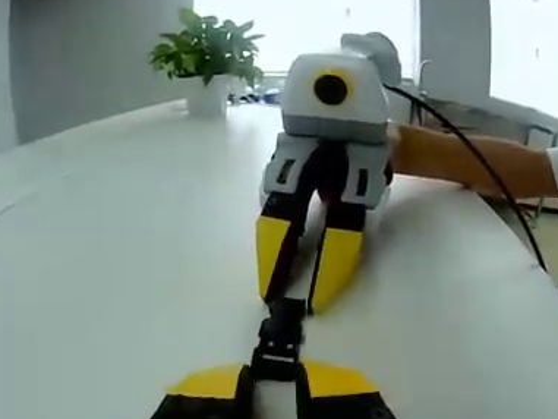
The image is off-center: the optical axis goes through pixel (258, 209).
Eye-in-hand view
Measured from the camera, what are the coordinates of the potted plant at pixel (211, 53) along x right, y down, z forward? Please use centimetres. [-15.6, -52.1, 85.6]
Relative to the camera, where is the black buckle? Axes are x right, y down, z forward; units are centimetres. [0.6, 5.7, 12.5]
